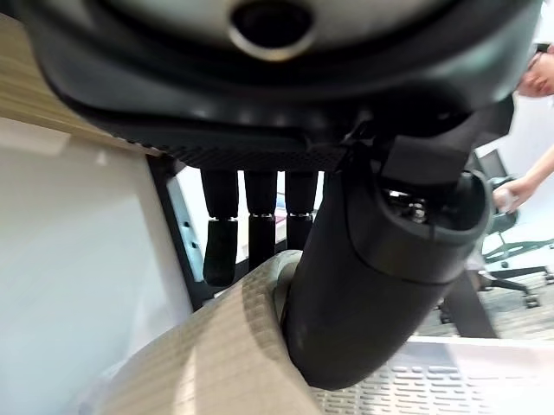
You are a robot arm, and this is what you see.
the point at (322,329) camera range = 7.6 cm
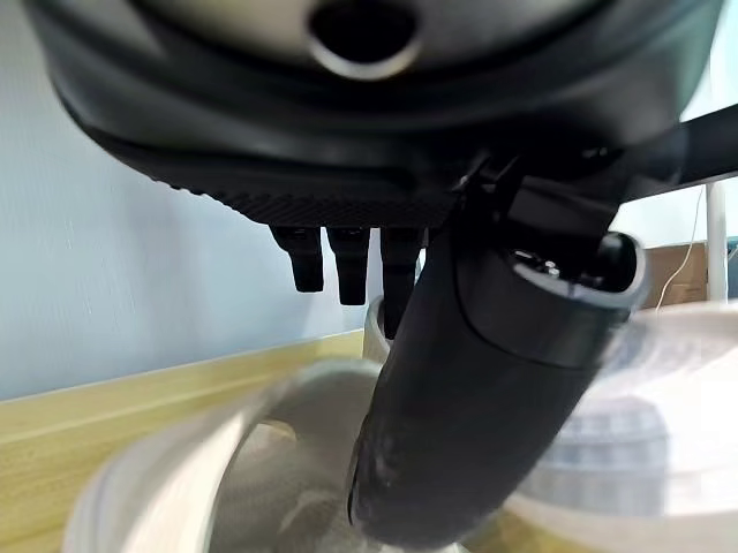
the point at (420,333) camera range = 7.1 cm
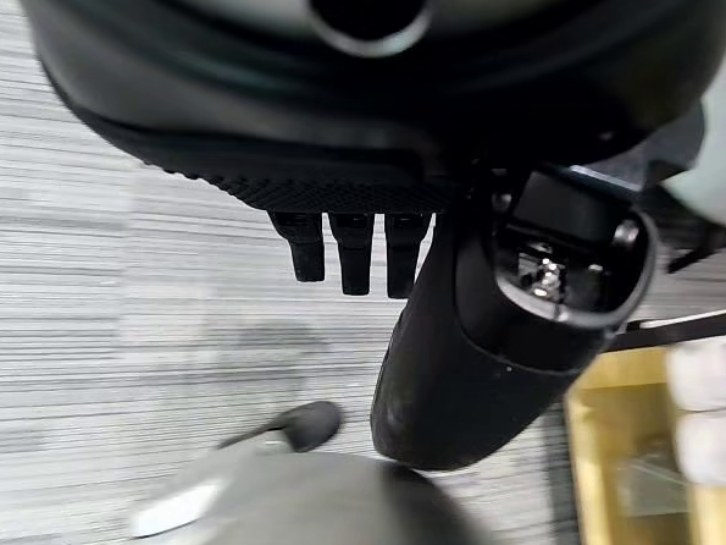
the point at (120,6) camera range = 4.2 cm
